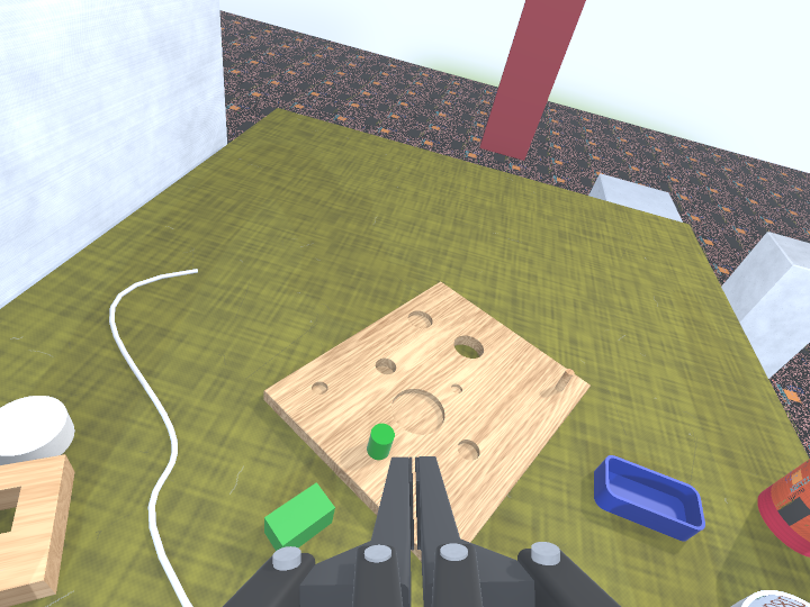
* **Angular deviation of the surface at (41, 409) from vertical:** 90°
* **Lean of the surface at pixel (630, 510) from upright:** 1°
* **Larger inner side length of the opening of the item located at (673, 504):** 6 cm
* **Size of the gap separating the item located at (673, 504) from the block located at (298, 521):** 19 cm
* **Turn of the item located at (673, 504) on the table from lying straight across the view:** 18°
